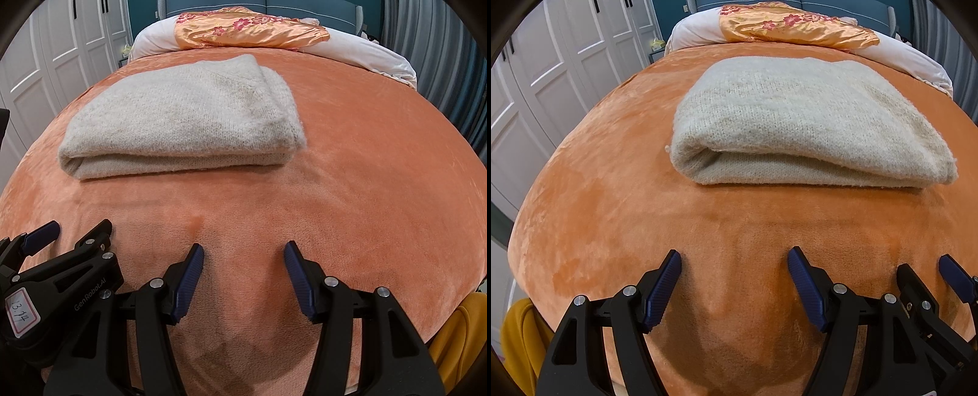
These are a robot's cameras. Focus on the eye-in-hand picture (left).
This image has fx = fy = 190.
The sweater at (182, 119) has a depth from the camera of 129 mm.
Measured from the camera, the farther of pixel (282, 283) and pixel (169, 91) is pixel (169, 91).
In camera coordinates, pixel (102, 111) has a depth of 135 mm.
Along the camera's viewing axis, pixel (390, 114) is 281 mm out.
